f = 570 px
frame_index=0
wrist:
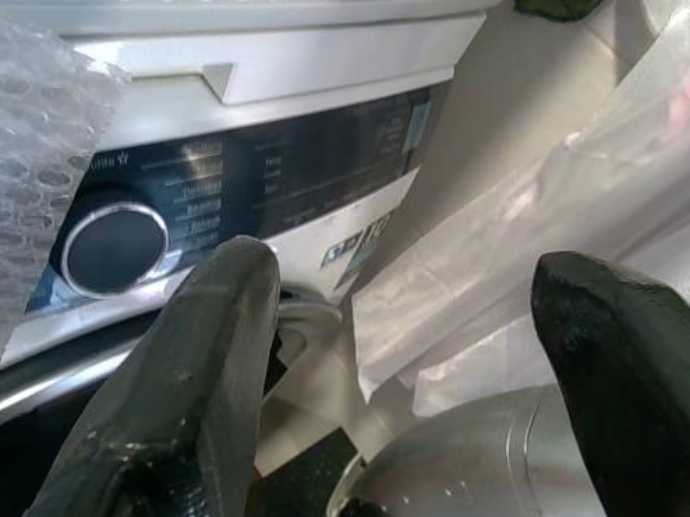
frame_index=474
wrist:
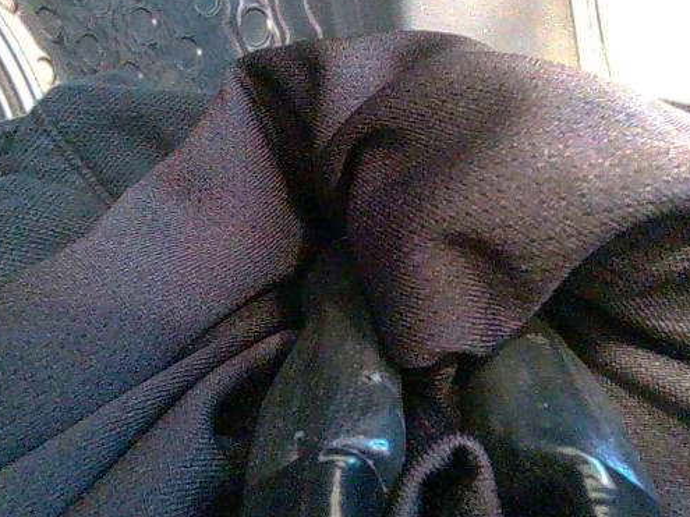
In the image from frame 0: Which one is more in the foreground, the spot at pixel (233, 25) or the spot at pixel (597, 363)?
the spot at pixel (597, 363)
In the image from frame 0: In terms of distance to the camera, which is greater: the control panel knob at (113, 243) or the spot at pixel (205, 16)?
the control panel knob at (113, 243)
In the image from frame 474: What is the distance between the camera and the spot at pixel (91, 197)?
approximately 0.105m
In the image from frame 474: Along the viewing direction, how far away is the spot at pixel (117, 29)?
approximately 0.385m
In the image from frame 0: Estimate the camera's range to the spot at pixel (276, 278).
approximately 0.101m
